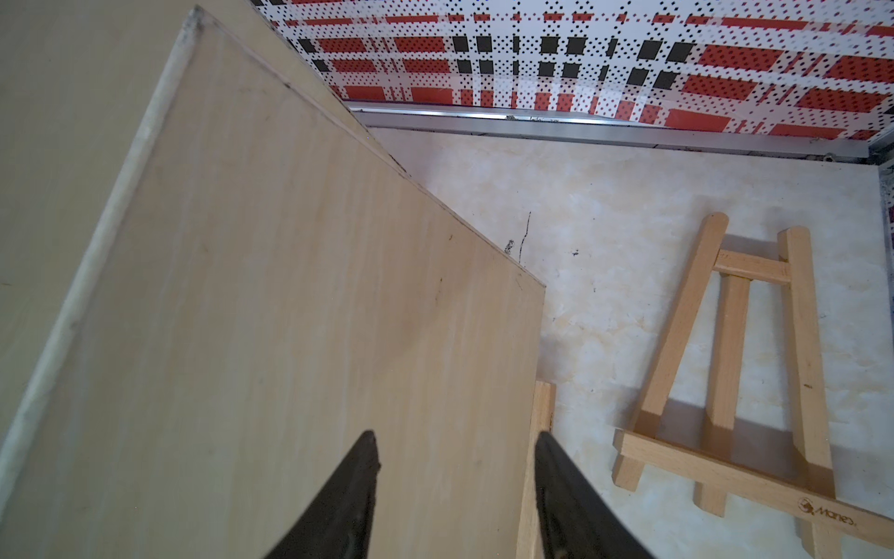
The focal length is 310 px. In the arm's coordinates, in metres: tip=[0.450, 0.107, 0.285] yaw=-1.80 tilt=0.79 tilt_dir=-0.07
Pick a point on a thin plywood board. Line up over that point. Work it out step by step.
Thin plywood board: at (302, 309)
Going straight down, the gripper lands at: (480, 414)
Gap right in the image ≈ -0.057 m
Gap up in the image ≈ 0.043 m
Image right, in the arm's axes = (cos(yaw), sin(yaw)) = (cos(-1.80), sin(-1.80)) = (-0.227, -0.974)
Image up, in the arm's axes = (-sin(yaw), cos(yaw)) = (0.974, -0.227)
Move = gap right · image right + gap up · image up = -0.057 · (-0.227, -0.974) + 0.043 · (0.974, -0.227) = (0.055, 0.046) m
Goal = tip + move = (0.450, 0.107) + (0.055, 0.046) = (0.505, 0.153) m
Length of the move = √(0.055² + 0.046²) = 0.072 m
Lined up before moving (within 0.02 m)? 0.072 ≥ 0.02, so no
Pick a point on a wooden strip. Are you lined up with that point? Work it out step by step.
Wooden strip: at (678, 329)
Going straight down, the gripper lands at: (480, 414)
Gap right in the image ≈ 0.194 m
Gap up in the image ≈ 0.071 m
Image right, in the arm's axes = (cos(yaw), sin(yaw)) = (cos(-1.80), sin(-1.80)) = (-0.227, -0.974)
Image up, in the arm's axes = (-sin(yaw), cos(yaw)) = (0.974, -0.227)
Move = gap right · image right + gap up · image up = 0.194 · (-0.227, -0.974) + 0.071 · (0.974, -0.227) = (0.025, -0.205) m
Goal = tip + move = (0.450, 0.107) + (0.025, -0.205) = (0.475, -0.098) m
Length of the move = √(0.025² + (-0.205)²) = 0.207 m
Lined up (within 0.02 m)? 0.207 ≥ 0.02, so no
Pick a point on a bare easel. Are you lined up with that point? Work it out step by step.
Bare easel: at (715, 478)
Going straight down, the gripper lands at: (480, 414)
Gap right in the image ≈ 0.193 m
Gap up in the image ≈ -0.051 m
Image right, in the arm's axes = (cos(yaw), sin(yaw)) = (cos(-1.80), sin(-1.80)) = (-0.227, -0.974)
Image up, in the arm's axes = (-sin(yaw), cos(yaw)) = (0.974, -0.227)
Move = gap right · image right + gap up · image up = 0.193 · (-0.227, -0.974) + (-0.051) · (0.974, -0.227) = (-0.093, -0.176) m
Goal = tip + move = (0.450, 0.107) + (-0.093, -0.176) = (0.357, -0.069) m
Length of the move = √((-0.093)² + (-0.176)²) = 0.199 m
Lined up (within 0.02 m)? 0.199 ≥ 0.02, so no
